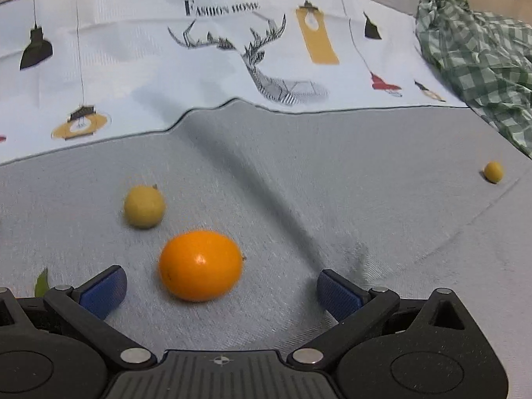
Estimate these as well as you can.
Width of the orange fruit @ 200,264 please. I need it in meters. Maybe 0.039 m.
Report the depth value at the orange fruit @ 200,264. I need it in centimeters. Approximately 12.7 cm.
